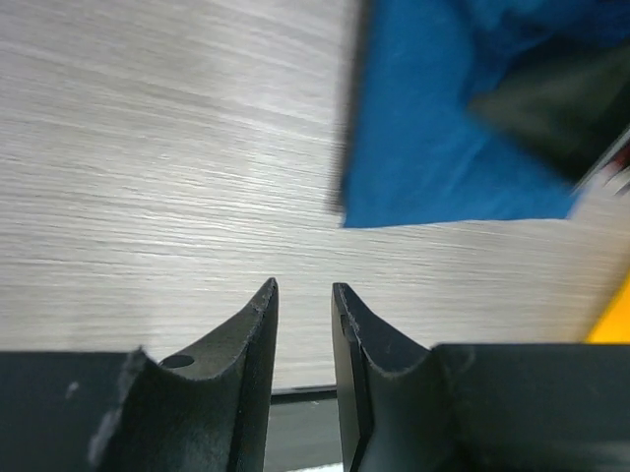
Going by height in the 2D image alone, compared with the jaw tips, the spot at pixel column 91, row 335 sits lower.
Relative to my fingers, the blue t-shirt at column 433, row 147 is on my right.
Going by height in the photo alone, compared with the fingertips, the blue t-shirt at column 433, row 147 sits higher.
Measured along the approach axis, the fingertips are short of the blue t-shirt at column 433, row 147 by 5.0 in.
